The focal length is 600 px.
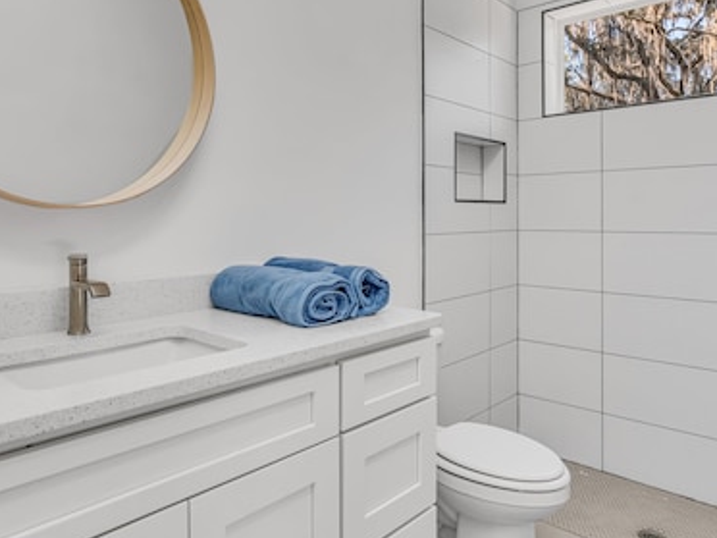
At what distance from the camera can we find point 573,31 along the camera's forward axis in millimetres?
2757

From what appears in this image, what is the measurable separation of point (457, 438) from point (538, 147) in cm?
144

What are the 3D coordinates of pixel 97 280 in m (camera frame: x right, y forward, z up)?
(-0.61, 1.35, -0.02)

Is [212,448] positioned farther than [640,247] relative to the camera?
No

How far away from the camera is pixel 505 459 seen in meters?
1.85

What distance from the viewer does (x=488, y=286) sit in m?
2.66

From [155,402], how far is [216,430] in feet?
0.50

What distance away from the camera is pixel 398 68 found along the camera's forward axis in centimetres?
214

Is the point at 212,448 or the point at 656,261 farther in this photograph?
the point at 656,261

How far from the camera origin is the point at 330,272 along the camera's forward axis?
57.5 inches

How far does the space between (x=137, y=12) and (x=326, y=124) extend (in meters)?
0.69

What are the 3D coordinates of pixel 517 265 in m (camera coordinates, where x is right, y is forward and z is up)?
(0.74, 2.88, 0.03)

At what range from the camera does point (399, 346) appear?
145 cm

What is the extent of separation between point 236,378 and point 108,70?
83 cm

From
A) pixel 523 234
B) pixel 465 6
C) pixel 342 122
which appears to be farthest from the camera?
pixel 523 234

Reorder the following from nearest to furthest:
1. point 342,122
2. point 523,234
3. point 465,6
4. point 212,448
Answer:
point 212,448 < point 342,122 < point 465,6 < point 523,234

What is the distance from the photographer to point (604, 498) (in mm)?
2484

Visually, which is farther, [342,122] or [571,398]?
[571,398]

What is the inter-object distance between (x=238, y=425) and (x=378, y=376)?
41cm

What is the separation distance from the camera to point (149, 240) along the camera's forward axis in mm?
1442

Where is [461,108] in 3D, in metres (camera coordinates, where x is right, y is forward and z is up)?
(0.42, 2.44, 0.66)

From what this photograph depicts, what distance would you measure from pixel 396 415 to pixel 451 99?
4.65 feet

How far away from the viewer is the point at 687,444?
2485 millimetres
